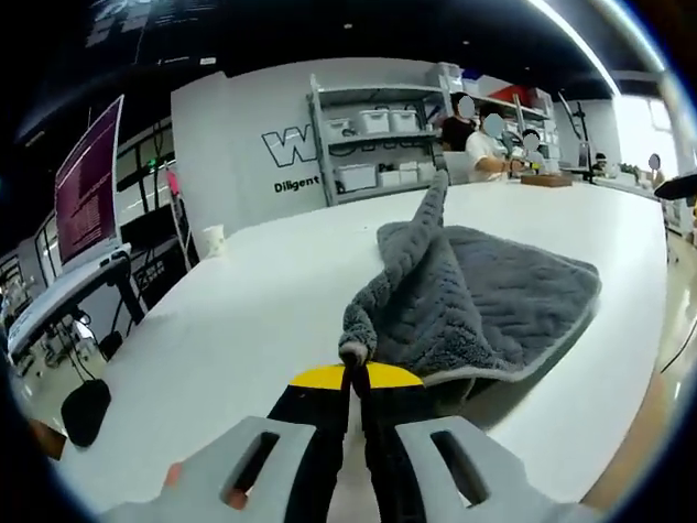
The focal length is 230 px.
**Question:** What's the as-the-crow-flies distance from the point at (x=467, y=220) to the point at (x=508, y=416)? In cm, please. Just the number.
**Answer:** 46.9

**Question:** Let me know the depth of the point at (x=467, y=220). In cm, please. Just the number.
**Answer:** 48.1

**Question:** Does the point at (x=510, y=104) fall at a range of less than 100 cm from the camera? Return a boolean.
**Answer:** false

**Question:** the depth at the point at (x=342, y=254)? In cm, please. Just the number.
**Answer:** 41.4

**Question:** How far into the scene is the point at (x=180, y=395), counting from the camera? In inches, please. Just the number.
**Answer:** 5.6

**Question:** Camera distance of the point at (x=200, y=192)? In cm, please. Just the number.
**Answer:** 218.1

